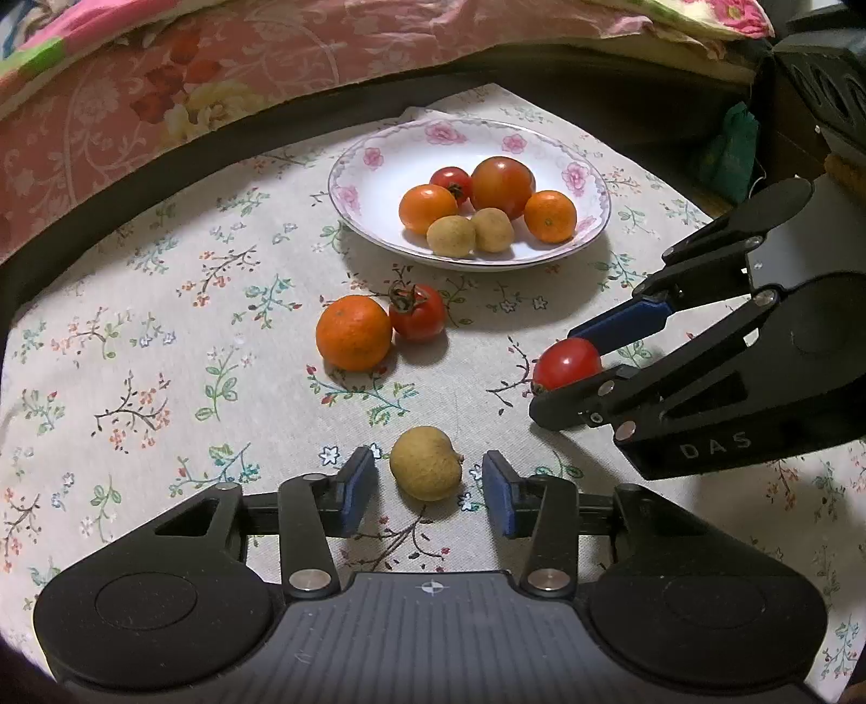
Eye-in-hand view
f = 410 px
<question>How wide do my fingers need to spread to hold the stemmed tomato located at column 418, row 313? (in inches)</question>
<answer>1.0 in</answer>
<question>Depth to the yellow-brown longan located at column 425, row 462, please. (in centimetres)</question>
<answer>13.9 cm</answer>
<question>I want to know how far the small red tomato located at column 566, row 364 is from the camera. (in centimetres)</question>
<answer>16.6 cm</answer>
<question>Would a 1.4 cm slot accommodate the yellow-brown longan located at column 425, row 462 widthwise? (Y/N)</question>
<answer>N</answer>
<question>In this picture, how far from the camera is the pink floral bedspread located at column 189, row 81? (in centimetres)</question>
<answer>21.6 cm</answer>
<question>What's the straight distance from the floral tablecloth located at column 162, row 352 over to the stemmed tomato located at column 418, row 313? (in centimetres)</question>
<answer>15.0 cm</answer>
